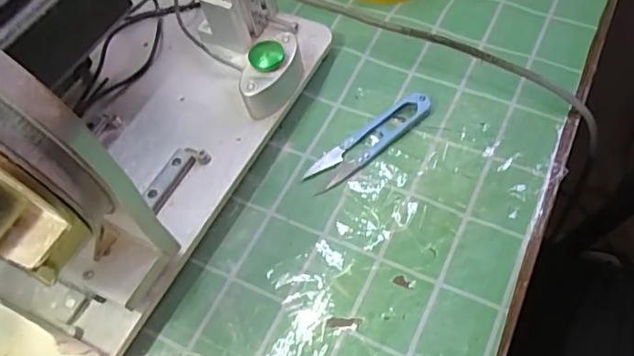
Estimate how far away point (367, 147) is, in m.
0.356
